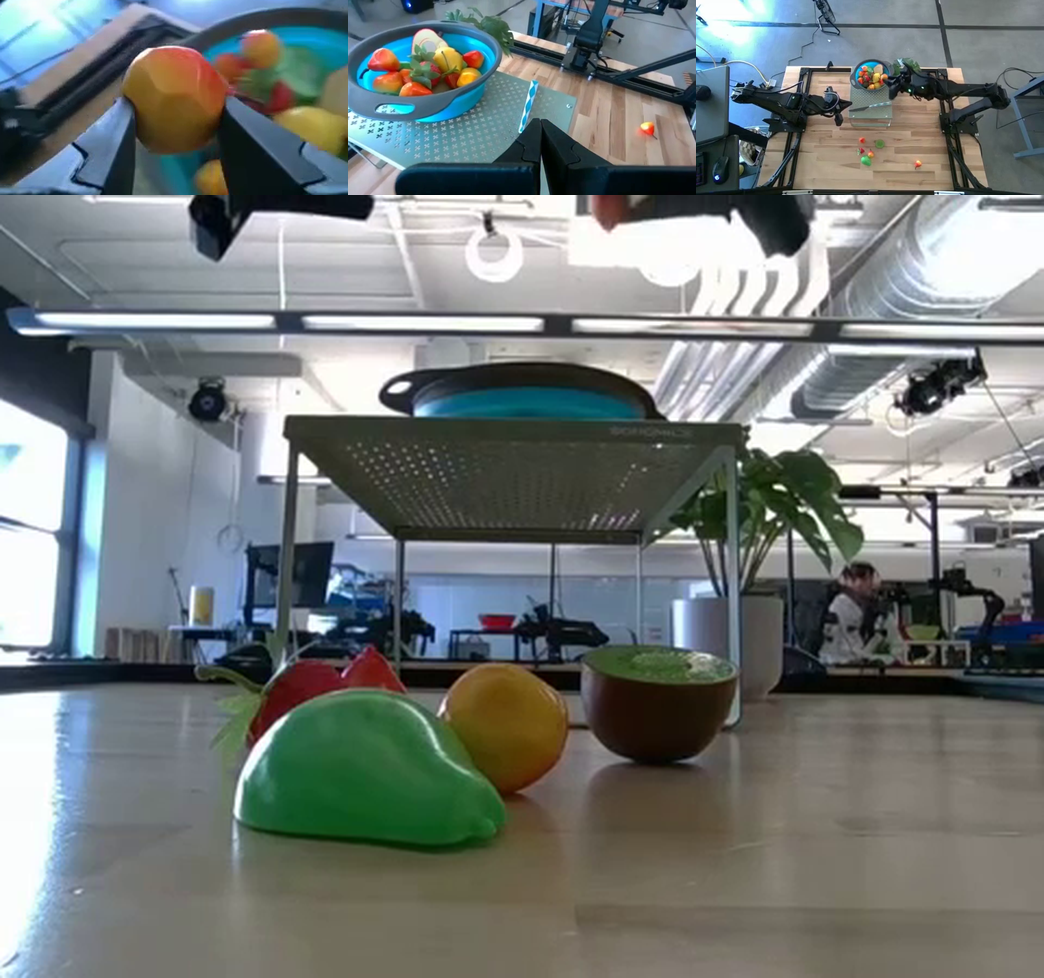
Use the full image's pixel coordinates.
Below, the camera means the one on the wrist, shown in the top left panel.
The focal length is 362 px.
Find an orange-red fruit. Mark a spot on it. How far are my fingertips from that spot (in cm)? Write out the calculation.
Where the fingertips would meet: at (181, 109), depth ≈ 10.9 cm
Orange-red fruit: at (172, 98), depth ≈ 9.4 cm
Forward = object depth - fingertip depth = 9.4 - 10.9 = -1.5 cm
Right of the fingertips ≈ -0.4 cm
Down from the fingertips ≈ -0.6 cm
Straight-line distance = sqrt(forward^2 + right^2 + down^2) = sqrt((-1.5)^2 + (-0.4)^2 + (-0.6)^2) = 1.7 cm
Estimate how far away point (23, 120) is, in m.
0.638
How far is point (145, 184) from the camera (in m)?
0.320
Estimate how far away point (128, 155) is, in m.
0.084
